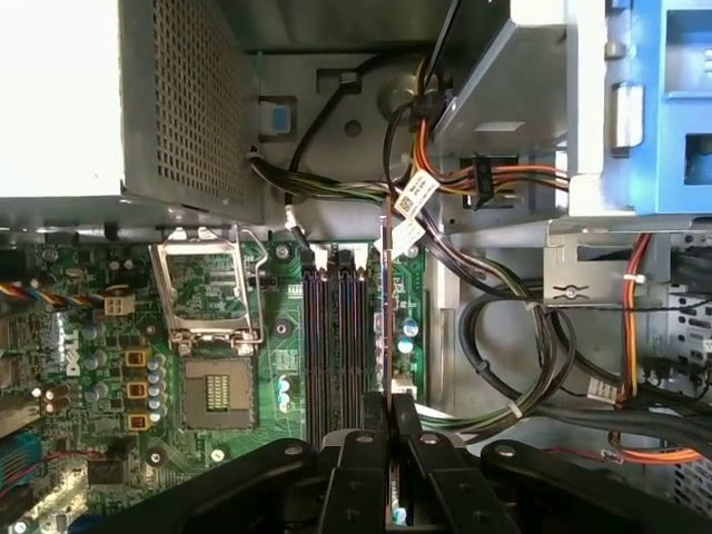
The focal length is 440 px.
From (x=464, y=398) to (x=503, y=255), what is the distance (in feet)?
0.30

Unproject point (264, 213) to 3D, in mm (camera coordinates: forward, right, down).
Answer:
(257, -54, -34)

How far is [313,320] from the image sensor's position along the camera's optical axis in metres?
0.24

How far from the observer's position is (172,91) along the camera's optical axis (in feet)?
0.44

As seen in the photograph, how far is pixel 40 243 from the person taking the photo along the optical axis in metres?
0.25

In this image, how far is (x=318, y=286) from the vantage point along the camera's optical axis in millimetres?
243

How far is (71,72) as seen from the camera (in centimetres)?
10.2

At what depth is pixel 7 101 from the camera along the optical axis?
0.337ft

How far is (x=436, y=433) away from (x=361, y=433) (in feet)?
0.07

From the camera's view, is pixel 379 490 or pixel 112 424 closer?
pixel 379 490

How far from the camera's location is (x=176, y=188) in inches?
5.34

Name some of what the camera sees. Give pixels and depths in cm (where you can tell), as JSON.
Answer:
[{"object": "ram", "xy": [386, 302]}, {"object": "open processor socket", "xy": [213, 306], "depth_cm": 25.1}]

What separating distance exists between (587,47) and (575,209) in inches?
1.39

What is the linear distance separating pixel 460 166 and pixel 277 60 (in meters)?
0.12

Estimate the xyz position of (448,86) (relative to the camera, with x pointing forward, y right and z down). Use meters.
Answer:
(0.178, 0.037, -0.075)

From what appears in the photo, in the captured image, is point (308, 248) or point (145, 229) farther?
point (145, 229)

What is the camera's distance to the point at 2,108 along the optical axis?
0.10 metres

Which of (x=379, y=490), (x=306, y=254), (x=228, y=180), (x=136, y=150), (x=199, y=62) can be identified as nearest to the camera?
(x=379, y=490)
